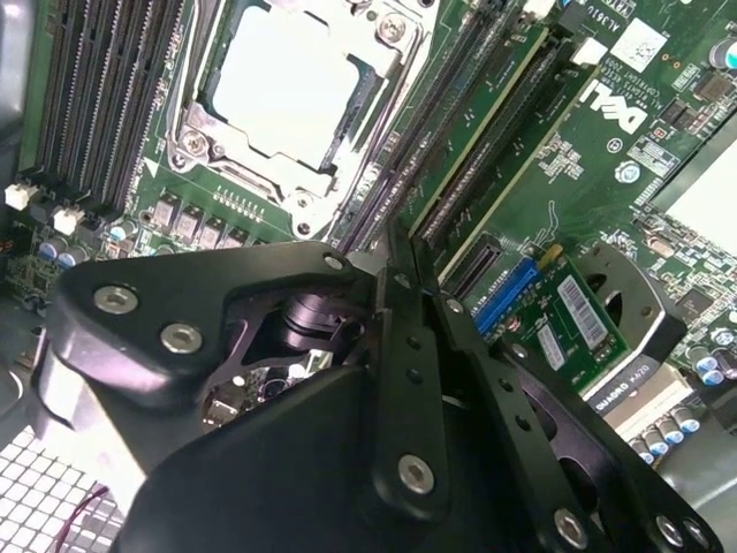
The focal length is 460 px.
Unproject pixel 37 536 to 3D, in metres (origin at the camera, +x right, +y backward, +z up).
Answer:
(-0.269, -0.369, -0.215)

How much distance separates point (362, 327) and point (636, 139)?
120 mm

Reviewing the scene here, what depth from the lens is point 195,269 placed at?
3.51 inches

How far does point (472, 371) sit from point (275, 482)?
0.053m

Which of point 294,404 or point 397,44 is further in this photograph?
point 397,44

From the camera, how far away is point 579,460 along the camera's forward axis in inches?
3.95

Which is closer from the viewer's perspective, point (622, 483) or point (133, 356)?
point (133, 356)

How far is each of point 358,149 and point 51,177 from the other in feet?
0.419

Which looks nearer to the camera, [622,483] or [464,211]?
[622,483]

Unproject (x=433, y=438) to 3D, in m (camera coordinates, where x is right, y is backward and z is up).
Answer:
(0.011, -0.073, -0.027)

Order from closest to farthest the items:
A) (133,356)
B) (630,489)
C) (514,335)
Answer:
(133,356), (630,489), (514,335)

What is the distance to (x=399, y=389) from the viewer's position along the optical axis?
8.1cm

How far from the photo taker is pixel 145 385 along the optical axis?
0.220 ft

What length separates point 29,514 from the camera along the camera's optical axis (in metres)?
0.357

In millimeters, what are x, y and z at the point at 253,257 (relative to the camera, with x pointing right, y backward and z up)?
(-25, -102, 3)

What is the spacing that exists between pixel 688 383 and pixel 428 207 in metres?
0.143

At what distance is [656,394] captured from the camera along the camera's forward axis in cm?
19.4

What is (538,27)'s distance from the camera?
0.133 m

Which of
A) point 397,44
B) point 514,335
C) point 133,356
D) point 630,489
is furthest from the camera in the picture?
point 514,335

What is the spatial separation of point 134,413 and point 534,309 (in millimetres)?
137

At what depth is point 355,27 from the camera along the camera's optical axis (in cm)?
14.7

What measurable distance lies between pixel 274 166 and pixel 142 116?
53mm

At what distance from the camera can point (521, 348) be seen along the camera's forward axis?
0.402ft
